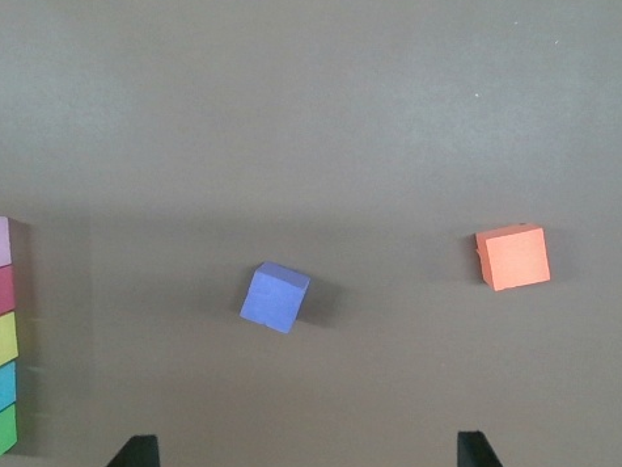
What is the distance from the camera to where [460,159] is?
0.587 meters

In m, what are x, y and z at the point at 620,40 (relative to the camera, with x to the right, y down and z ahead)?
(0.342, -0.214, 0.544)

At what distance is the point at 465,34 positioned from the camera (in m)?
0.567

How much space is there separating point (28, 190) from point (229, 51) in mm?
315

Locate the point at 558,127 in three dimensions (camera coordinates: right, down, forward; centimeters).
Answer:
(28.3, -12.1, 56.6)

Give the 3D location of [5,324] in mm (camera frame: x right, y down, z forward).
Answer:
(-400, 120, 683)

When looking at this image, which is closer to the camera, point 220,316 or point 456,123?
point 456,123

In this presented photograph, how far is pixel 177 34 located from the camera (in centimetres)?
61.3

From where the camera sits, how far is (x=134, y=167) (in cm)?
64.4

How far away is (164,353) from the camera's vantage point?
0.676 m

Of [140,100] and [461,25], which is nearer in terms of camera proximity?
[461,25]

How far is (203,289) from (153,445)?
51.7cm

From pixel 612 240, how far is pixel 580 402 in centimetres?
20.7

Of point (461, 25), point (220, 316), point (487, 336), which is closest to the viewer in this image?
point (461, 25)

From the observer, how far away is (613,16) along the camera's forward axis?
21.33 inches

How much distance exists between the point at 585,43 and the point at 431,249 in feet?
0.939

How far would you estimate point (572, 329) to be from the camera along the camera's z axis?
59.5 centimetres

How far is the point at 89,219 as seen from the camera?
663mm

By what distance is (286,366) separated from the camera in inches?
25.79

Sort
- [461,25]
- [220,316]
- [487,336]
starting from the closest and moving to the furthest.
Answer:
[461,25] → [487,336] → [220,316]

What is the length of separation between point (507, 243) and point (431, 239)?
9.6cm

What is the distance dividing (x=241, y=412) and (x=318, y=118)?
15.49 inches

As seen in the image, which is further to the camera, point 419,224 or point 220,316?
point 220,316
